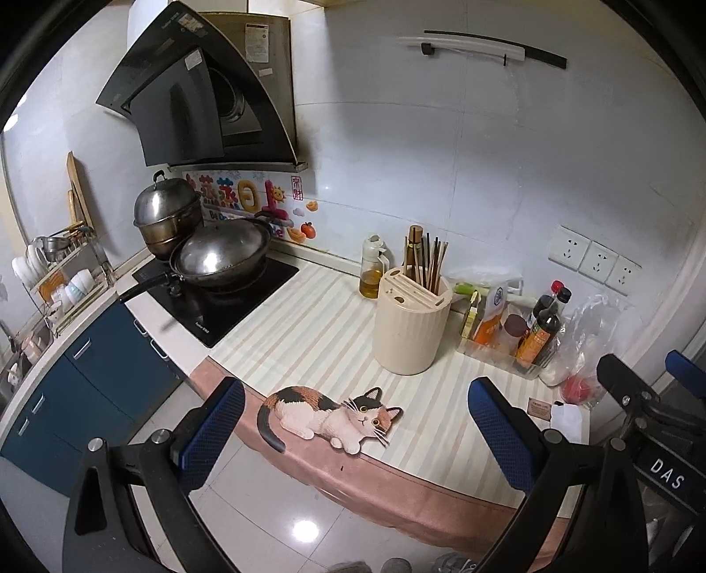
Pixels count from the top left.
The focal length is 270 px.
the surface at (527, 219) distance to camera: 19.9 inches.
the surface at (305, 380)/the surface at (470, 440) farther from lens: The surface at (305, 380).
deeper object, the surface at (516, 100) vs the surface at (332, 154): The surface at (332, 154).
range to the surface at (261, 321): 28.6 inches.
